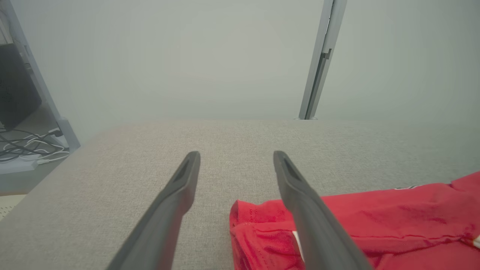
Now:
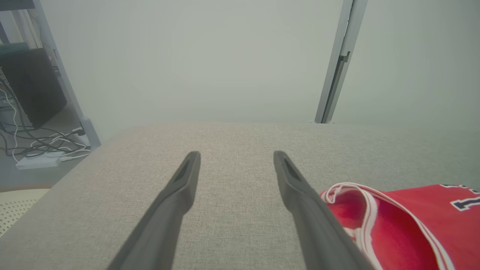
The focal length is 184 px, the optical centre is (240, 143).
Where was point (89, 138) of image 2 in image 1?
[67, 140]
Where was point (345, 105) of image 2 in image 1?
[327, 101]
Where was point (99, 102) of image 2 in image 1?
[76, 101]
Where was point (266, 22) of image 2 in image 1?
[249, 19]
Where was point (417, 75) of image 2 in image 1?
[394, 71]
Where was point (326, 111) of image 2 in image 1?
[310, 107]
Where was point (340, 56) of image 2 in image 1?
[322, 53]
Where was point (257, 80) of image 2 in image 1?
[242, 77]
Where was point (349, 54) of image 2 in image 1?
[331, 52]
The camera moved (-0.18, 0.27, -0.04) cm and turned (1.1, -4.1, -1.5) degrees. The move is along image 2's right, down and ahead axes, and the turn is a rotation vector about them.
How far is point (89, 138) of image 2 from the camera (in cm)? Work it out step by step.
Match in image 1: (67, 140)
Lens distortion: too large to triangulate
Depth by eye: about 82.7 cm
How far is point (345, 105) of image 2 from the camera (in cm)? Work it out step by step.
Match in image 1: (327, 101)
Lens distortion: small
Corrected for the turn = (327, 101) rotated by (-1.1, 4.1, 1.5) degrees = (344, 106)
Disparity in x = 344 - 345 = -1 px, too small to triangulate
Depth by eye: about 71.4 cm
